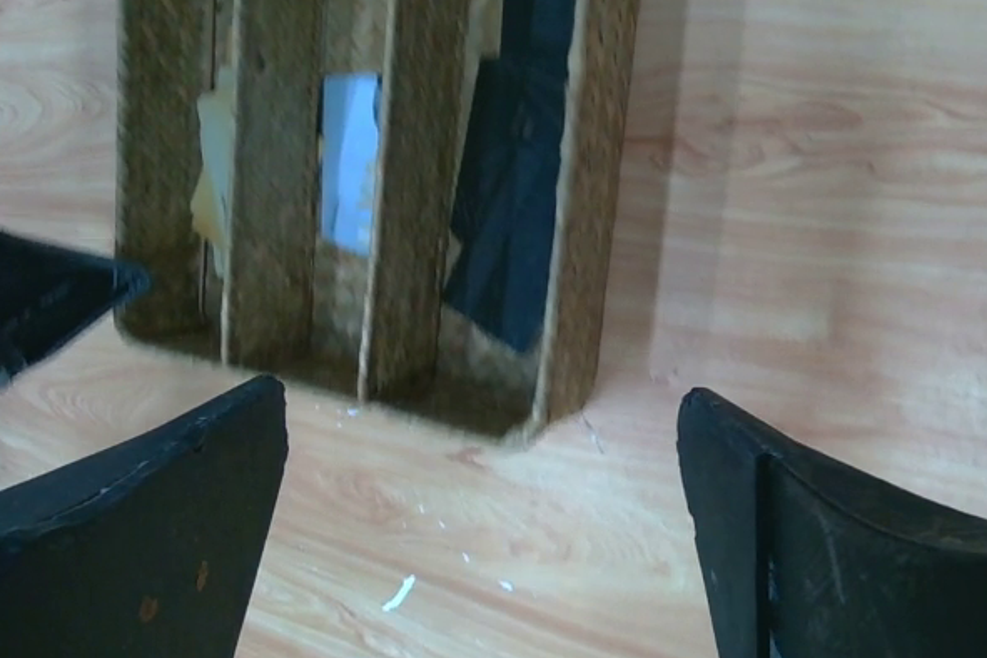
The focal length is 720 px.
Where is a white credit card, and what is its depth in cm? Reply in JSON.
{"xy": [351, 91], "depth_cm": 36.7}
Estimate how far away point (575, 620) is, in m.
0.358
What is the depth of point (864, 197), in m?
0.278
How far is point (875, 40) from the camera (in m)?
0.269
